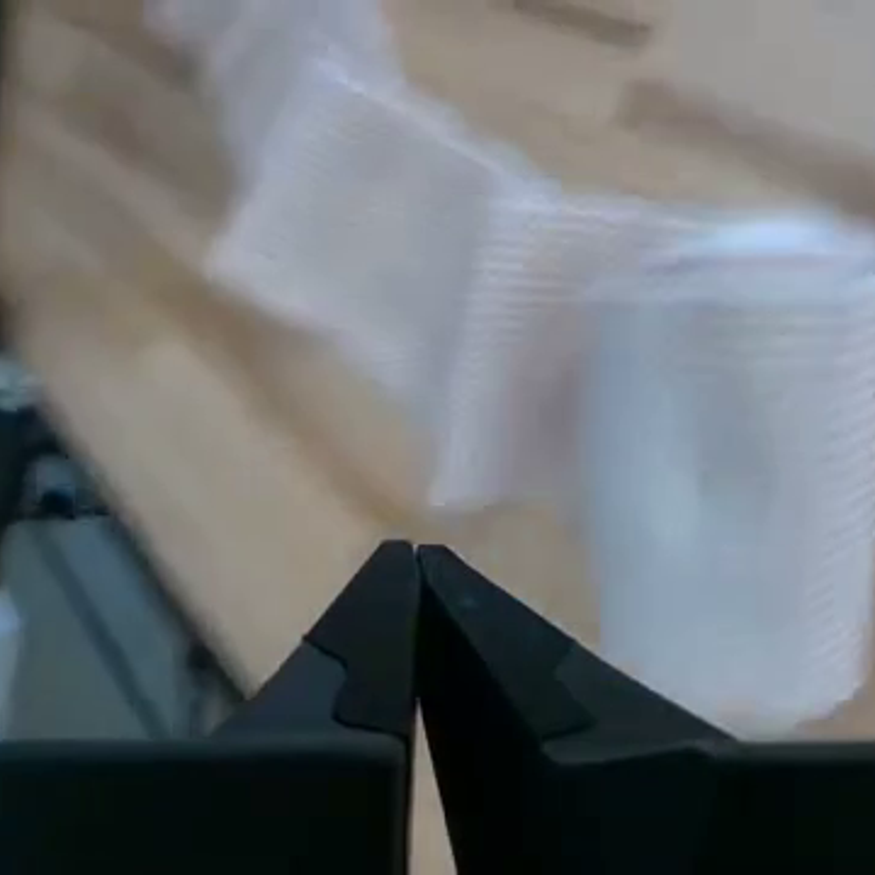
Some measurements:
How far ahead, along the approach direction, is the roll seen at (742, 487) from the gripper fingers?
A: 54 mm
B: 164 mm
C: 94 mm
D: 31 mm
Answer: A: 54 mm
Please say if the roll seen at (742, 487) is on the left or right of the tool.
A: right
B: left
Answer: A: right
